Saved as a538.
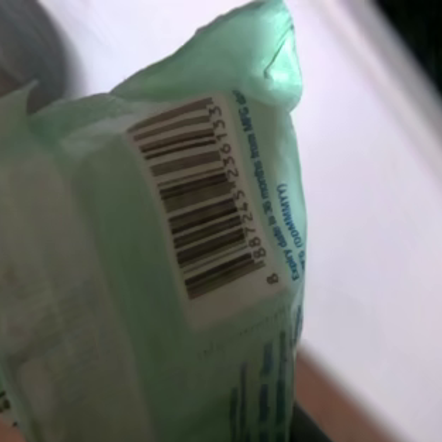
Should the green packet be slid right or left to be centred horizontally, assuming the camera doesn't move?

right

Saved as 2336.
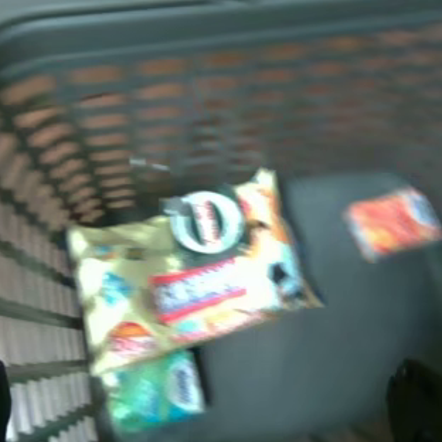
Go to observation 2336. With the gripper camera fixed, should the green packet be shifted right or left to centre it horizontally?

right

